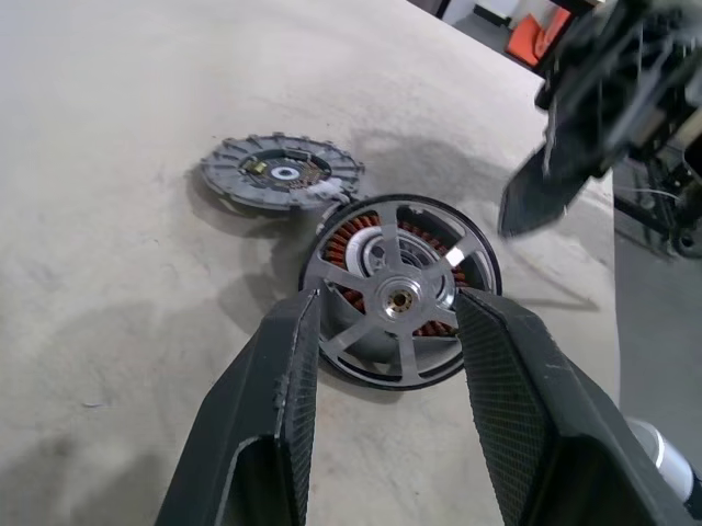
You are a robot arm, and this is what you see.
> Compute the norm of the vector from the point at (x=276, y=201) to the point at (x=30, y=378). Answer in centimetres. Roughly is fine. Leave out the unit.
13
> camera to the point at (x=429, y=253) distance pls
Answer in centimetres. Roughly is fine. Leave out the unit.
20
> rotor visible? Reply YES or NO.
YES
